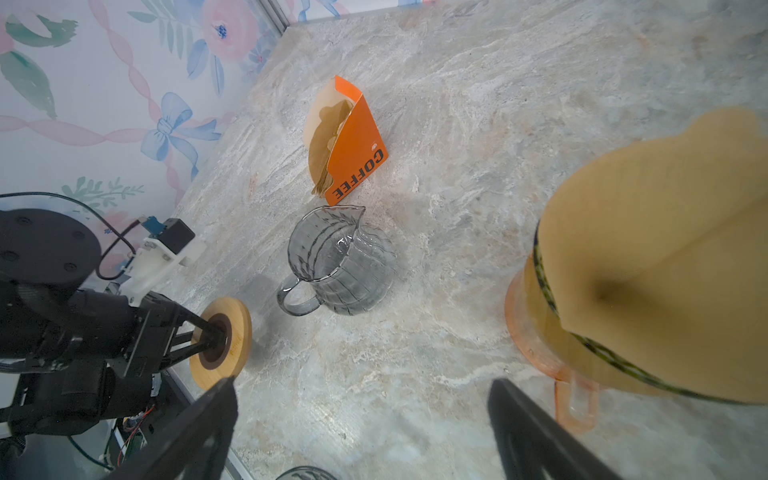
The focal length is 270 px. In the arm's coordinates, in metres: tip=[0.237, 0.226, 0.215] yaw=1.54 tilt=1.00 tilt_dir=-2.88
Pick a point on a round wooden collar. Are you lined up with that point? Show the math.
Round wooden collar: at (214, 364)
Going straight down, the gripper lands at: (447, 386)
Gap right in the picture ≈ -0.253 m
Gap up in the picture ≈ 0.023 m
Picture right, in the arm's axes = (cos(yaw), sin(yaw)) = (cos(1.54), sin(1.54)) = (0.031, 1.000)
Picture up, in the arm's axes = (-sin(yaw), cos(yaw)) = (-1.000, 0.031)
Move = gap right × picture right + gap up × picture up = -0.253 × (0.031, 1.000) + 0.023 × (-1.000, 0.031) = (-0.031, -0.252) m
Target = tip + move = (0.237, 0.226) + (-0.031, -0.252) = (0.206, -0.026) m
Distance to move = √((-0.031)² + (-0.252)²) = 0.254 m
Lined up (within 0.02 m)? 0.254 ≥ 0.02, so no
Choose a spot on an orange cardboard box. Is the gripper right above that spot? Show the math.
Orange cardboard box: at (342, 137)
Going straight down, the gripper lands at: (447, 386)
Gap right in the picture ≈ -0.071 m
Gap up in the picture ≈ 0.243 m
Picture right, in the arm's axes = (cos(yaw), sin(yaw)) = (cos(1.54), sin(1.54)) = (0.031, 1.000)
Picture up, in the arm's axes = (-sin(yaw), cos(yaw)) = (-1.000, 0.031)
Move = gap right × picture right + gap up × picture up = -0.071 × (0.031, 1.000) + 0.243 × (-1.000, 0.031) = (-0.245, -0.063) m
Target = tip + move = (0.237, 0.226) + (-0.245, -0.063) = (-0.008, 0.163) m
Distance to move = √((-0.245)² + (-0.063)²) = 0.253 m
Lined up (within 0.02 m)? 0.253 ≥ 0.02, so no
